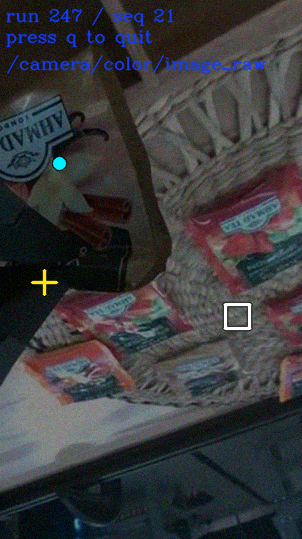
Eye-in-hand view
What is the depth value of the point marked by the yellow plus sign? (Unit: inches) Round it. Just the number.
3
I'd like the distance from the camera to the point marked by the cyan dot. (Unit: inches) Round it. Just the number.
4
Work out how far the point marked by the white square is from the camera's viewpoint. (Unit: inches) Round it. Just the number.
12
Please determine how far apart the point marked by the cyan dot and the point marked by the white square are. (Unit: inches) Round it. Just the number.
9
